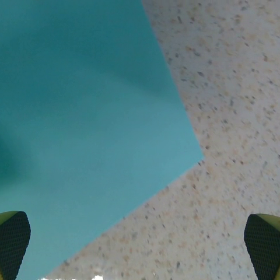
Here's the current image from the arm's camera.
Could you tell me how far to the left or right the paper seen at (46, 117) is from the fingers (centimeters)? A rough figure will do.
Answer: My estimate is 4 centimeters left.
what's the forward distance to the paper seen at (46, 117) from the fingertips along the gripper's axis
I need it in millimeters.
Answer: Approx. 36 millimeters.
